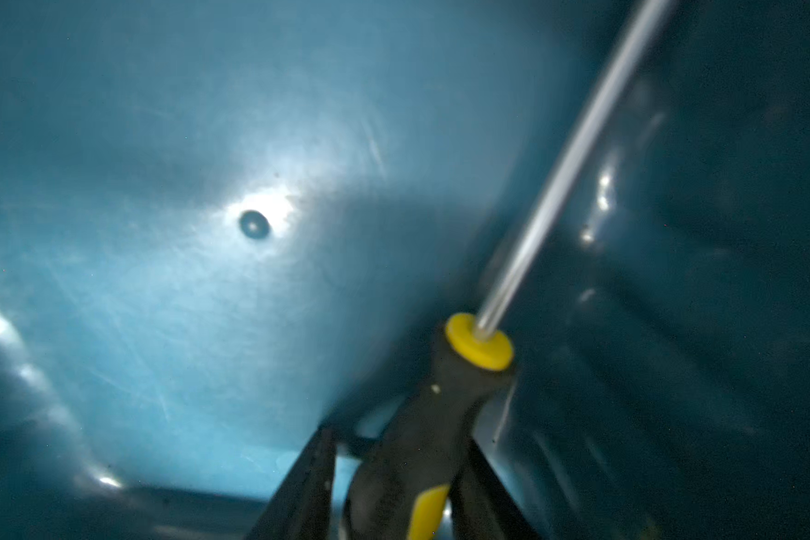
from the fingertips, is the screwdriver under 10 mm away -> No
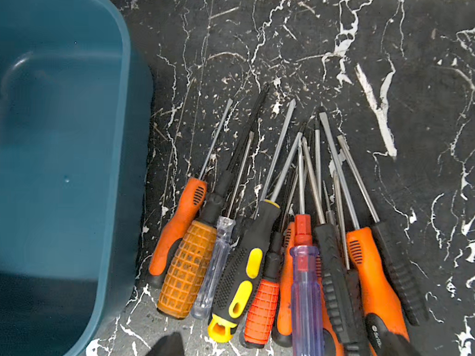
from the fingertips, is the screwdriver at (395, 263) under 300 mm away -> Yes
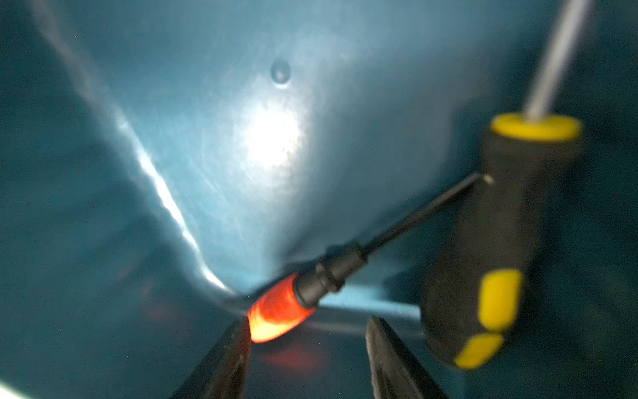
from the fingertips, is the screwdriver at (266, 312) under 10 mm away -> No
